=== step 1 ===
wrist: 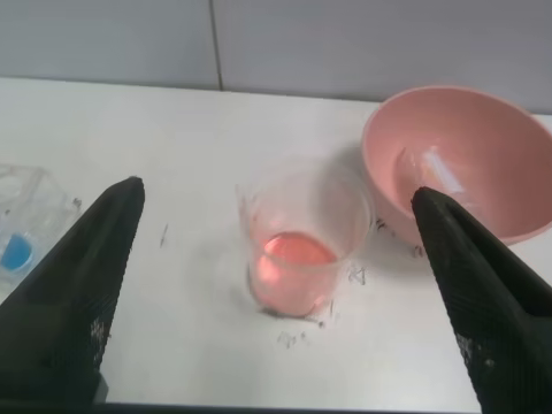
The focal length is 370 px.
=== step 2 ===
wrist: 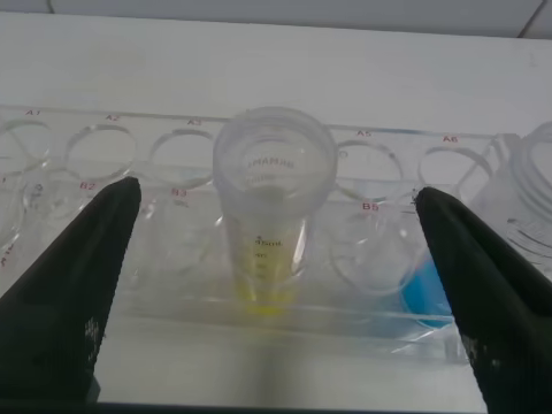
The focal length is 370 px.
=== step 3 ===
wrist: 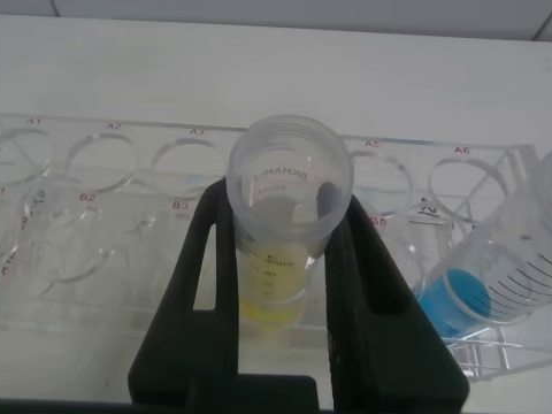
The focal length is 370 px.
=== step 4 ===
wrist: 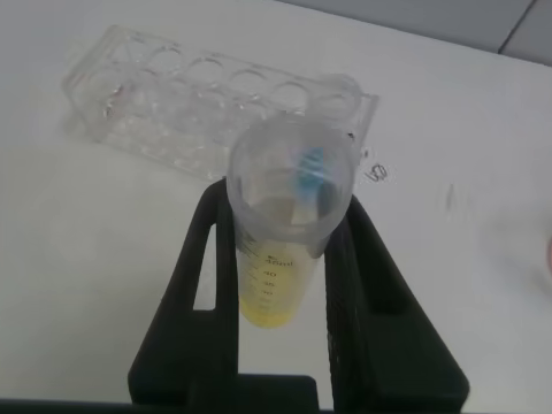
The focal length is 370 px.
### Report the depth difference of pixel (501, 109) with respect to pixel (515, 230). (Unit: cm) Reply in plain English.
Pixel (501, 109) sits 6.0 centimetres further back.

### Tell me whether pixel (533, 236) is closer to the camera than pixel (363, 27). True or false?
True

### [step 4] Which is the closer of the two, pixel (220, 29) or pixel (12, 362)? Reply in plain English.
The nearer one is pixel (12, 362).

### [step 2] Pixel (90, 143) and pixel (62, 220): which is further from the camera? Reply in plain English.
Pixel (90, 143), I'd say.

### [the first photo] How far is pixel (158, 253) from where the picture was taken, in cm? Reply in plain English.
The camera is 32.1 centimetres from pixel (158, 253).

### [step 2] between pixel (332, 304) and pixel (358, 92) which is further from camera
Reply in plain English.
pixel (358, 92)

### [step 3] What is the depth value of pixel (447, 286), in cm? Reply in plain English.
Somewhere near 14.1 centimetres.

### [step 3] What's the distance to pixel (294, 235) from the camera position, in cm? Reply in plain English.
9.4 centimetres from the camera.

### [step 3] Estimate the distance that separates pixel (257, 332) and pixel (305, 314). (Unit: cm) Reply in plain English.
Just about 2.6 centimetres.

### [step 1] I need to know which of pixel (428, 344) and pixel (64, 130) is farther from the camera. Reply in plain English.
Pixel (64, 130) is deeper.

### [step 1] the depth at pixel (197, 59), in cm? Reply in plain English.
The depth is 39.9 centimetres.

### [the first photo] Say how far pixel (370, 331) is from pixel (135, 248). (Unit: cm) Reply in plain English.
20.8 centimetres

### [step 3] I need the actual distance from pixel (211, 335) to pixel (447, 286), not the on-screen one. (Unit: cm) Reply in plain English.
I get 10.1 centimetres.

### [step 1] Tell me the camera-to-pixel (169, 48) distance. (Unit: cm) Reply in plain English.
Estimated at 39.2 centimetres.

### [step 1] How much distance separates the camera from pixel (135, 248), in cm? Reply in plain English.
Close to 32.3 centimetres.

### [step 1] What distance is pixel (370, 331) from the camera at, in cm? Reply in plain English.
Somewhere near 29.1 centimetres.

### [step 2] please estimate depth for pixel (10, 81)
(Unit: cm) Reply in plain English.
Somewhere near 27.2 centimetres.

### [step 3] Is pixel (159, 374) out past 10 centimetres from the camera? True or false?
False

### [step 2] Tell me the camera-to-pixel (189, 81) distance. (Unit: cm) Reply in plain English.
The depth is 28.2 centimetres.

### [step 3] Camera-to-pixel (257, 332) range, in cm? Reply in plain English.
It's roughly 18.5 centimetres from the lens.

